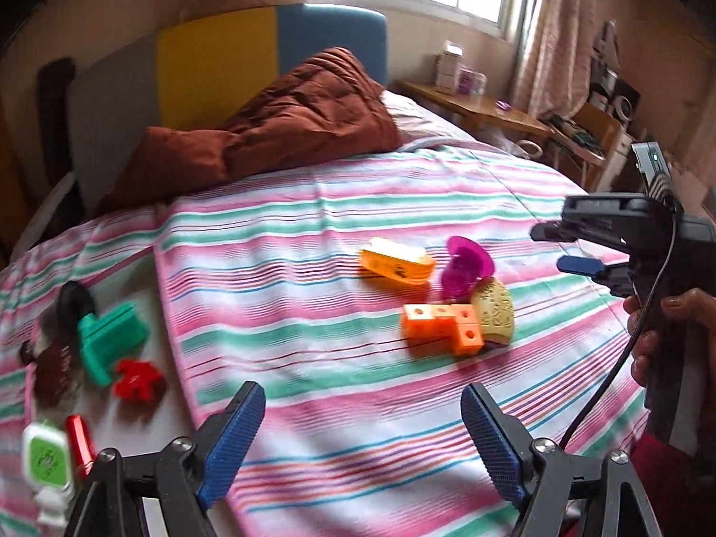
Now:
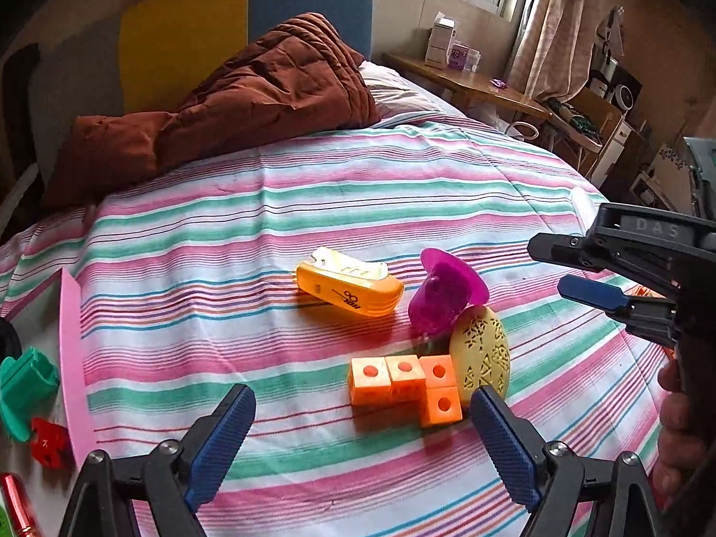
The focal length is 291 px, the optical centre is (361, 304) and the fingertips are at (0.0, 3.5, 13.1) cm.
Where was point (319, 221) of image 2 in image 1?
[368, 223]
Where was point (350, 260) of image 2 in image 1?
[398, 245]
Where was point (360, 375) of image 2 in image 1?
[412, 313]
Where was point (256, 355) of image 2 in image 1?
[334, 307]
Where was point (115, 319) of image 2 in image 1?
[209, 285]
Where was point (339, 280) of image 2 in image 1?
[392, 257]
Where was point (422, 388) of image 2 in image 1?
[453, 324]
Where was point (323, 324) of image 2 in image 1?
[379, 289]
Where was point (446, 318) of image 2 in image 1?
[467, 284]
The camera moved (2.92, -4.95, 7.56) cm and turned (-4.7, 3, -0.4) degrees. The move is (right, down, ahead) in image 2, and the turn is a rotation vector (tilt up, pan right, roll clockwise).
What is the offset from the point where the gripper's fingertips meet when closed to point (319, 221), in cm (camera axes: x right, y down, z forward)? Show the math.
Same point in image 1: (368, 223)
Lens distortion: too large to triangulate
Depth ≈ 24.7 cm
Right of the camera ≈ -3.7 cm
Down from the camera ≈ -7.3 cm
Offset = (right, down, depth) - fingertips = (-3.7, -7.3, 24.7) - (0.0, 3.5, 13.1) = (-3.7, -10.8, 11.6) cm
Would the fingertips close on that exact spot? no
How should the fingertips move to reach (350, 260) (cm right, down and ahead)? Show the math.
Same point in image 1: (398, 245)
Lens distortion: small
Without the rotation = (398, 245) rotated by (4.7, -3, 0.4) degrees = (384, 220)
Shift in y = 220 - 260 = -40 px
Pixels from centre = 220 - 304 = -84 px
Depth = (focal length * move down - pixels from centre * move ahead) / shift = (291 * (-4.95) - (-84) * 7.56) / (-40) = (-1440.45 - (-635.04)) / (-40) = -805.41 / (-40) = 20.1 cm
Right of the camera = (x - centre x) * depth / focal length = (350 - 361) * 20.1 / 291 = -0.8 cm
Down from the camera = (y - centre y) * depth / focal length = (260 - 304) * 20.1 / 291 = -3.0 cm
Offset = (right, down, depth) - fingertips = (-0.8, -3.0, 20.1) - (0.0, 3.5, 13.1) = (-0.8, -6.5, 7.0) cm
Would the fingertips close on that exact spot? no
